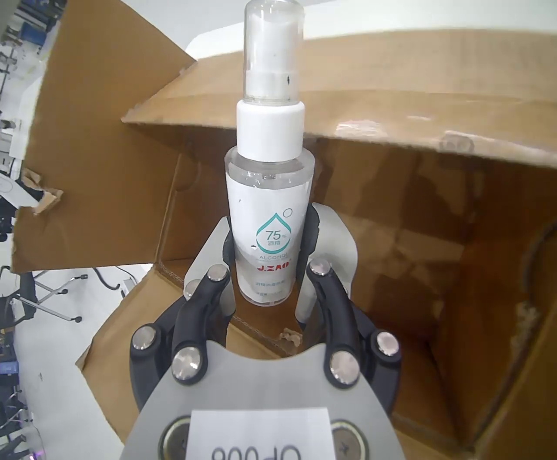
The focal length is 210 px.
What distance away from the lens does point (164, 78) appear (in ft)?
0.640

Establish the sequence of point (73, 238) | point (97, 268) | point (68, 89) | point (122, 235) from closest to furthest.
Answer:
1. point (68, 89)
2. point (73, 238)
3. point (122, 235)
4. point (97, 268)

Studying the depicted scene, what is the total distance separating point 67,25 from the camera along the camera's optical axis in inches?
5.02

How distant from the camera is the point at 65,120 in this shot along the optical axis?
0.146 meters

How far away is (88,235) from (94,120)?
9.9 cm

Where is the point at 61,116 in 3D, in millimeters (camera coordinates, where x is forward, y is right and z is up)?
(144, -156, 79)

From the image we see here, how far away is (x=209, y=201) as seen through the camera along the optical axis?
0.907ft

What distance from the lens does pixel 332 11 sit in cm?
31.5

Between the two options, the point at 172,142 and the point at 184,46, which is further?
the point at 184,46

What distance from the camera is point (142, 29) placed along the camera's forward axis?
6.63 inches

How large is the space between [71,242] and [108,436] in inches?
110.48

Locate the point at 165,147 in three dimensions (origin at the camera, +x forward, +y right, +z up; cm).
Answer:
(21.4, -11.0, 7.7)

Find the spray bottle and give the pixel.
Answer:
[268,196]

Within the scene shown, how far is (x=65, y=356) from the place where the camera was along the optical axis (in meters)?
2.175

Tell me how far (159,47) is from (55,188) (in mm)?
155

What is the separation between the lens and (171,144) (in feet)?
0.714

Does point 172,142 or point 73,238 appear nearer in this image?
point 73,238

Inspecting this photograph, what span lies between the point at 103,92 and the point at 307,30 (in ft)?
1.125
